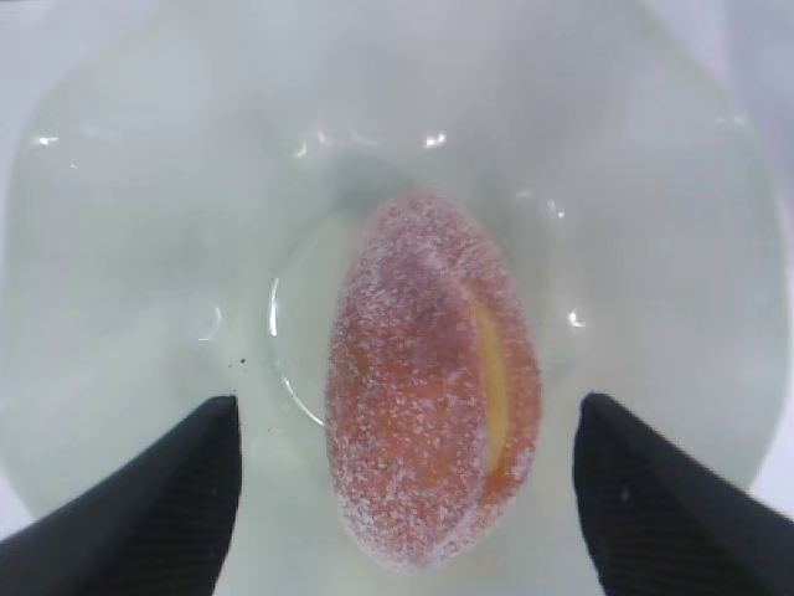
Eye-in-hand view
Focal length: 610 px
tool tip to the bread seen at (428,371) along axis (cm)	4.2
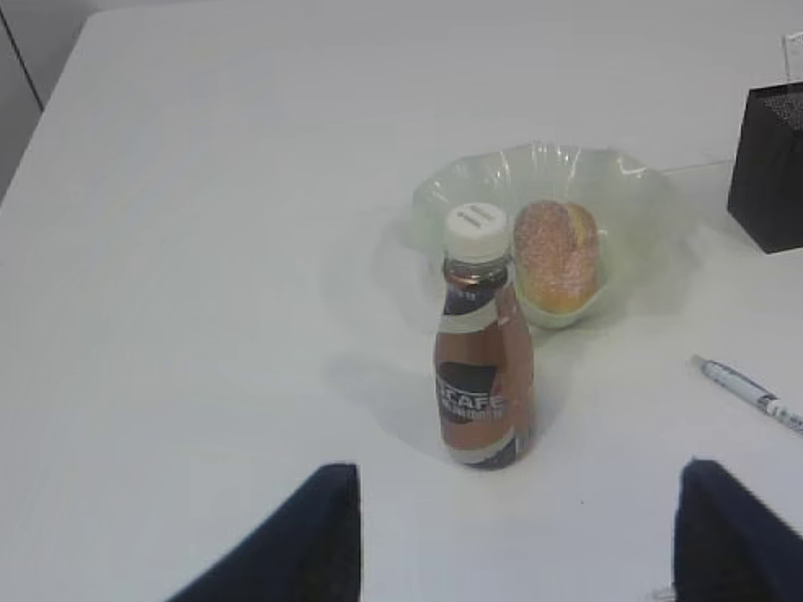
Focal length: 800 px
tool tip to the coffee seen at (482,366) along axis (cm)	28.7
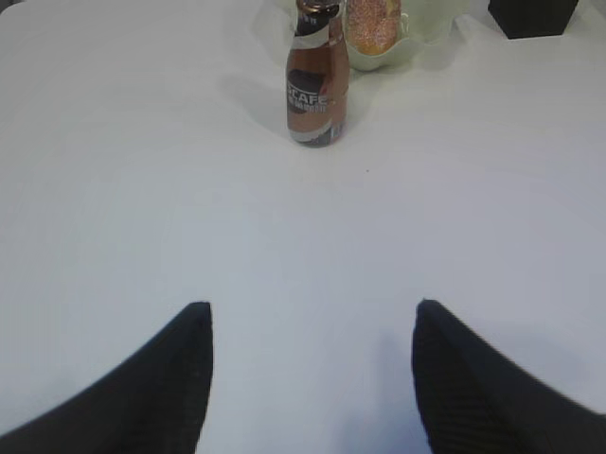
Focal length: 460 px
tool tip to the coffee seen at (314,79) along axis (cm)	31.1
